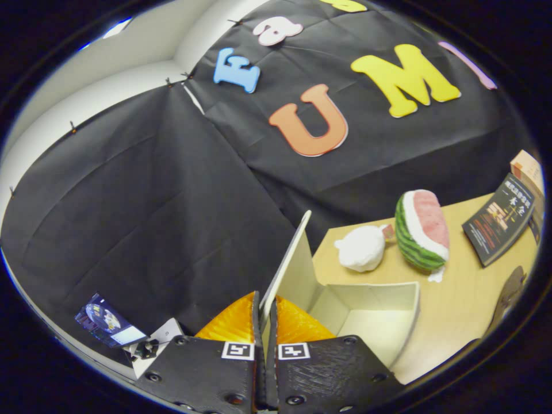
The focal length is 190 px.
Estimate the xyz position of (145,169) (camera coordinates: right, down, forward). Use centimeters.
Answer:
(-64.3, -21.4, 72.9)

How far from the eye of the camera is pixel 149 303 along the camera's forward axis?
656 mm

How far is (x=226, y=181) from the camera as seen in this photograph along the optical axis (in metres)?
0.911

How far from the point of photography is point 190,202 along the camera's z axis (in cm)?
82.3

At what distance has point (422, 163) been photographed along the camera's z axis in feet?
1.686

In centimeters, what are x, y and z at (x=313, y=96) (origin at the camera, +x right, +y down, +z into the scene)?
(15.7, -52.8, 62.7)

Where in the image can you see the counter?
(451, 310)

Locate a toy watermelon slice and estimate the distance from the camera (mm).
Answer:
(421,230), 335 mm

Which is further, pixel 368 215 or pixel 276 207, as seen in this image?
pixel 276 207

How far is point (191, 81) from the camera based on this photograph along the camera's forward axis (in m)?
0.817

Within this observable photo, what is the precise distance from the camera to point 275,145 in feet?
2.809

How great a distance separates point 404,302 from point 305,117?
2.668 feet

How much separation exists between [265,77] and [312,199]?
0.746 meters

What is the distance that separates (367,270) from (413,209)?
0.264m

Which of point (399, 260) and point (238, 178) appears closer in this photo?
point (399, 260)

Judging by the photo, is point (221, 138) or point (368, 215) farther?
point (221, 138)

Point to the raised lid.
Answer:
(288, 258)

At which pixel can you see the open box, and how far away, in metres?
(376, 318), 0.309 metres

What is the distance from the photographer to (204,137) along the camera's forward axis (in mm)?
884

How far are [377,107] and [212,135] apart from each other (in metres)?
0.826

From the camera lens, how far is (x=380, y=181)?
66.3 centimetres
